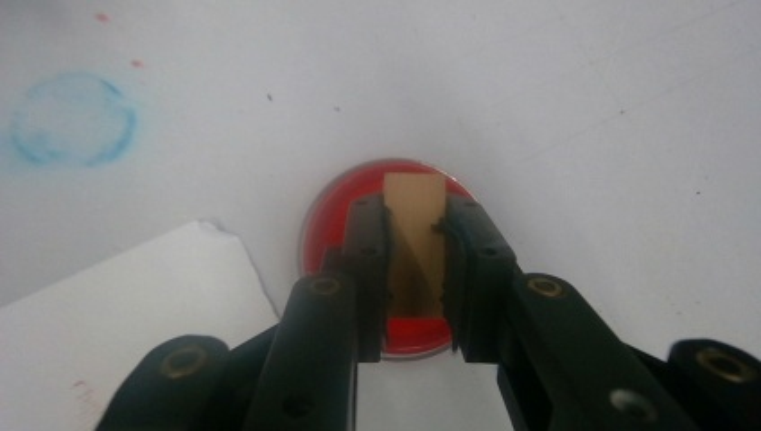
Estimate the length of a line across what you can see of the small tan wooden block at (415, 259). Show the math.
Real span ~ 3.4 cm
Endpoints: (415, 175), (415, 316)
Apparent span = 316 - 175 = 141 px
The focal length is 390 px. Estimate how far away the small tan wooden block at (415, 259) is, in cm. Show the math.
Depth = focal length * real span / apparent span = 390 * 3.4 / 141 = 9.4 cm
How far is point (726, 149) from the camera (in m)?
0.199
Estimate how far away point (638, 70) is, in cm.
20.4
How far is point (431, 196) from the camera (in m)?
0.095
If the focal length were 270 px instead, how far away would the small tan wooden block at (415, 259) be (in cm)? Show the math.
Depth = focal length * real span / apparent span = 270 * 3.4 / 141 = 6.5 cm
